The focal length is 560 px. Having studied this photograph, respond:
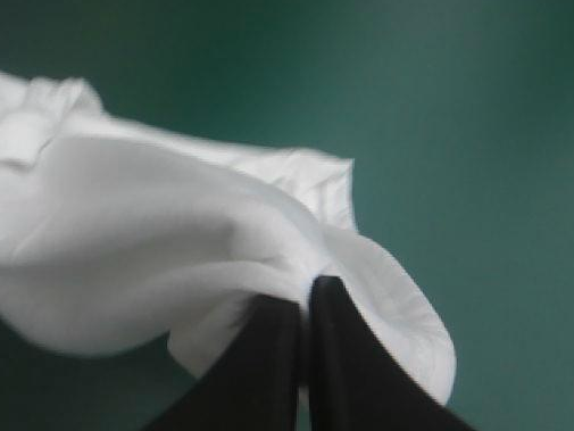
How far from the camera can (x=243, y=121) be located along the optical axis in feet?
1.445

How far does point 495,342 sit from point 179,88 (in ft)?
1.000

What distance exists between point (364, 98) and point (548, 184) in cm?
16.2

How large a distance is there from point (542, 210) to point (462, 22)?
177 millimetres

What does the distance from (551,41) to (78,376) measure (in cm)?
45.9

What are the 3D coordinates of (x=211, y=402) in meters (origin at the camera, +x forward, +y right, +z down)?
(0.075, -0.010, 0.024)

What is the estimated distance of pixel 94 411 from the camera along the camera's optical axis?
37.2 centimetres

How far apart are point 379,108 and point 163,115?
0.568 ft

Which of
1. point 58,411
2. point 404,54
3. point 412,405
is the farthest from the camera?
point 404,54

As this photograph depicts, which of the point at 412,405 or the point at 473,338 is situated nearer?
the point at 412,405

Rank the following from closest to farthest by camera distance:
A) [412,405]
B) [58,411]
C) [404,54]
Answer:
[412,405]
[58,411]
[404,54]

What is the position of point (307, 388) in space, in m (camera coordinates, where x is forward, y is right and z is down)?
(0.112, 0.004, 0.033)

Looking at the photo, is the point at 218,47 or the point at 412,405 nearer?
the point at 412,405

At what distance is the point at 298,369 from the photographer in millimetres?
98

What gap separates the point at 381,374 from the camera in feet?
0.272

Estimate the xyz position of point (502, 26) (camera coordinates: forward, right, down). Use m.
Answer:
(0.483, 0.191, -0.167)

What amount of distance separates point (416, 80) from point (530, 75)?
3.95 inches

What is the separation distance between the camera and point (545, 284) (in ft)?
1.389

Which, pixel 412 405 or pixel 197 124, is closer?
pixel 412 405

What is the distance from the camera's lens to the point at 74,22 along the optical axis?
1.480 ft

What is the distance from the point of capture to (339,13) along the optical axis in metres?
0.474

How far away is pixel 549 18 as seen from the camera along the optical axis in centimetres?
48.9

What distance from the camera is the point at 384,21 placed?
18.70 inches
